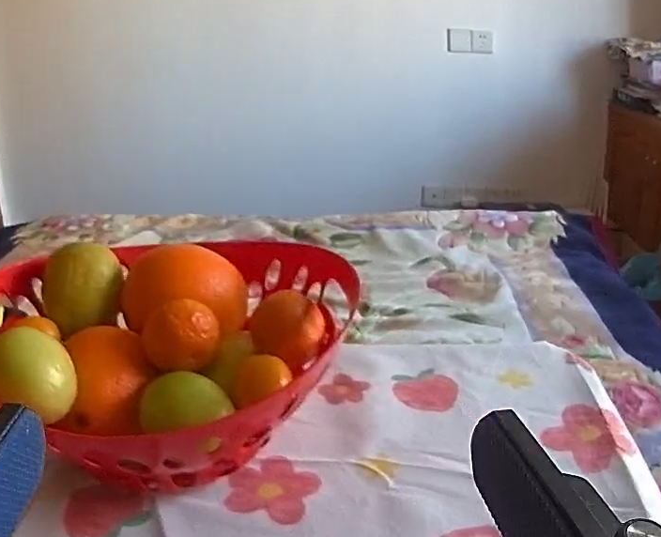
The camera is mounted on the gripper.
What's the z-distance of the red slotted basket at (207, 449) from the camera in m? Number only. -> 0.26
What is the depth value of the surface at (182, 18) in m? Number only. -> 1.95
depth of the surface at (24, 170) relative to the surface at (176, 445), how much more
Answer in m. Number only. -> 1.96
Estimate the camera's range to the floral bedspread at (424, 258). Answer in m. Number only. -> 1.29
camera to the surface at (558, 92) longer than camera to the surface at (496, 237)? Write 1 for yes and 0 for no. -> 1
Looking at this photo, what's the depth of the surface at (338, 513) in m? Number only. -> 0.31
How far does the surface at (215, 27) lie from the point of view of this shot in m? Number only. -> 1.97
